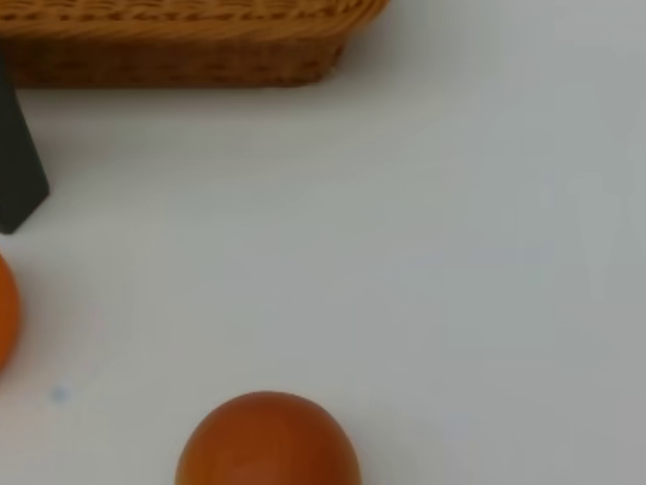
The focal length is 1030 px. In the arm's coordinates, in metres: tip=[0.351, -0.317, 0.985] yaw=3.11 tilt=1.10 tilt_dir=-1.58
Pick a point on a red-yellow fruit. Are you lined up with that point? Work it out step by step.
Red-yellow fruit: pixel (267, 484)
Going straight down, the gripper lands: below the image
Gap right in the image ≈ -0.038 m
Gap up in the image ≈ 0.093 m
Image right, in the arm's axes = (cos(yaw), sin(yaw)) = (cos(3.11), sin(3.11)) = (-1.000, 0.032)
Image up, in the arm's axes = (-sin(yaw), cos(yaw)) = (-0.032, -1.000)
Move = gap right * image right + gap up * image up = -0.038 * (-1.000, 0.032) + 0.093 * (-0.032, -1.000) = (0.035, -0.094) m
New position = tip + move = (0.351, -0.317) + (0.035, -0.094) = (0.386, -0.411) m
Length of the move = sqrt(0.035^2 + (-0.094)^2) = 0.100 m
Lined up (within 0.02 m)? 0.100 >= 0.02, so no
